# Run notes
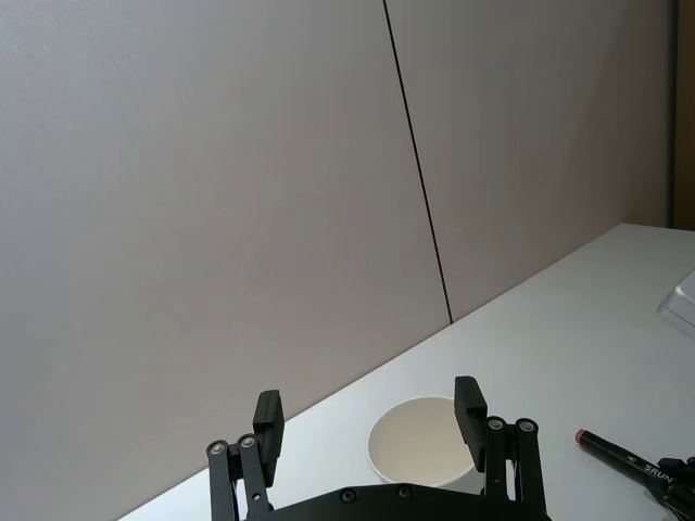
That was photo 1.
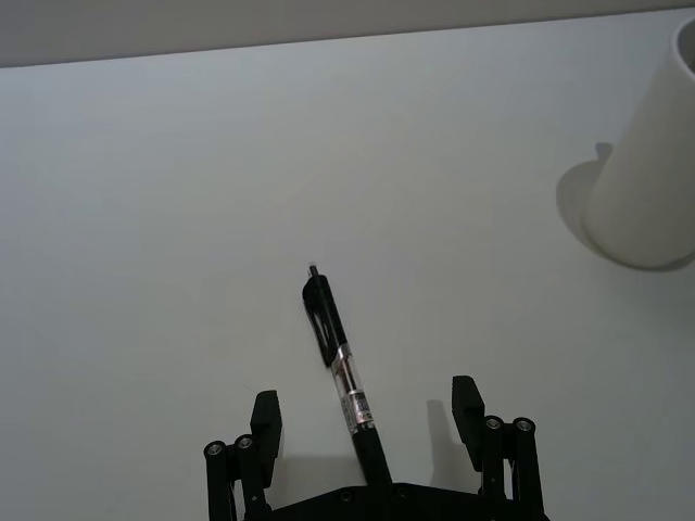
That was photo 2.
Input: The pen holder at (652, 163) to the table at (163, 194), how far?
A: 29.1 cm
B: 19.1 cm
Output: A: 29.1 cm
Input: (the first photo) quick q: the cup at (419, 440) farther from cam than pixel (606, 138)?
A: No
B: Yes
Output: A: No
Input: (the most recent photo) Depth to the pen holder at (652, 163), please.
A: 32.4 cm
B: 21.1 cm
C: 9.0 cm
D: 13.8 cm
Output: B: 21.1 cm
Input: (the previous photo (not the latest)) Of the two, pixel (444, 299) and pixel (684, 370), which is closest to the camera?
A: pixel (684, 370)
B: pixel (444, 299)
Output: A: pixel (684, 370)
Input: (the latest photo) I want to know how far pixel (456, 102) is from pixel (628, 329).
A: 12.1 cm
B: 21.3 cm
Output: B: 21.3 cm
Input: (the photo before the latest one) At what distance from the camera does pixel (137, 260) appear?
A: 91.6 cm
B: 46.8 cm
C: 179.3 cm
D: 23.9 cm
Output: B: 46.8 cm
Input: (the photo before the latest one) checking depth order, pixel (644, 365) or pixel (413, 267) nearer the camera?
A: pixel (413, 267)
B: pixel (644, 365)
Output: B: pixel (644, 365)
